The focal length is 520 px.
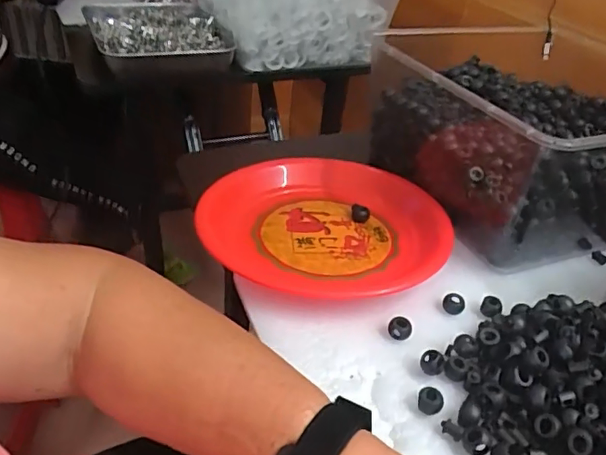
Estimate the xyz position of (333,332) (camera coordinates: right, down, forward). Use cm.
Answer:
(2.4, 8.0, 40.0)

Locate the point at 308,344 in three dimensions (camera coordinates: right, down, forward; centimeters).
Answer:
(0.4, 8.7, 38.9)

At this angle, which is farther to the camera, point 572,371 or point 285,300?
point 285,300

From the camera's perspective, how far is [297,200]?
54.3 centimetres

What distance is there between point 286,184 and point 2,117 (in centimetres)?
66.1

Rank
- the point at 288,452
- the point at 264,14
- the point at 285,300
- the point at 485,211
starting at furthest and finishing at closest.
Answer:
the point at 264,14
the point at 485,211
the point at 285,300
the point at 288,452

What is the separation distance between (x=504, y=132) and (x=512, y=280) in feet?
0.523

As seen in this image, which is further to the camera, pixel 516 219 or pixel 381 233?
pixel 381 233

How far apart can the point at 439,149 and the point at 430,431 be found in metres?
0.270

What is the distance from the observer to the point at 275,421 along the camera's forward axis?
0.867 ft

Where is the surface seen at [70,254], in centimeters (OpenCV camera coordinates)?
(-14.0, 1.6, 32.0)

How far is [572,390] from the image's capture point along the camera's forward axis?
0.333 meters

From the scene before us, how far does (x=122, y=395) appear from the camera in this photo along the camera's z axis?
0.965 feet

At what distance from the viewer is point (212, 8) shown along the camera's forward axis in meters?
0.919

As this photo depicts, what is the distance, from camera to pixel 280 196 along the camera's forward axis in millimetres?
540

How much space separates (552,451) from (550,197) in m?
0.212

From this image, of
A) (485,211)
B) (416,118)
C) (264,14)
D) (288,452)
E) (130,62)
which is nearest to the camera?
(288,452)

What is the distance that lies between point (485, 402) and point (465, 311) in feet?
0.307

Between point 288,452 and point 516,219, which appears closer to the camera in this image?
point 288,452

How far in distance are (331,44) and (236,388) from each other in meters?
0.688

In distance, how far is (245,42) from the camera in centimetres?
77.1

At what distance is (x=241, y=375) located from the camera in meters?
0.281

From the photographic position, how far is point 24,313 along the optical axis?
267 millimetres
